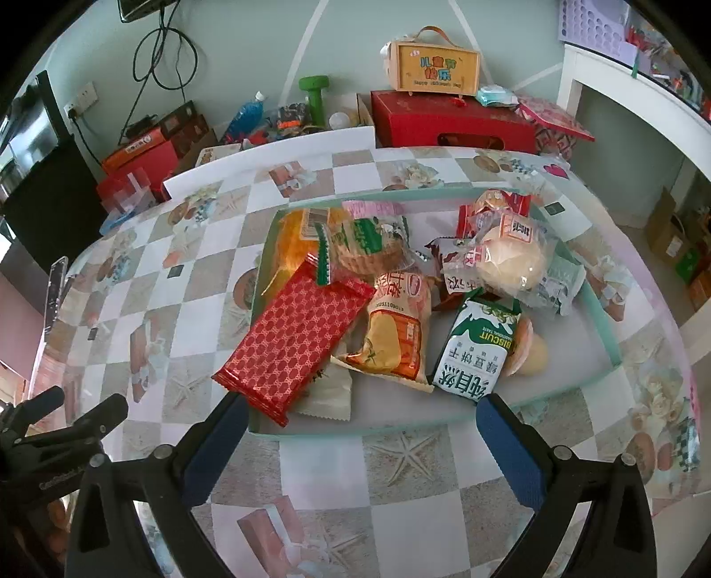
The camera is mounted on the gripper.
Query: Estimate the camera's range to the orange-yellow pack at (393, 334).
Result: About 17.1 cm.
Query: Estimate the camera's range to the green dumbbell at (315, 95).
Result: About 49.1 cm.
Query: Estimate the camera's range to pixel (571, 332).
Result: About 18.7 cm.
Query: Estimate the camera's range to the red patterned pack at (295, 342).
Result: About 17.7 cm.
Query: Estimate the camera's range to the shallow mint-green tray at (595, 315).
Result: About 17.4 cm.
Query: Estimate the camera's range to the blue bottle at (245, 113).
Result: About 47.3 cm.
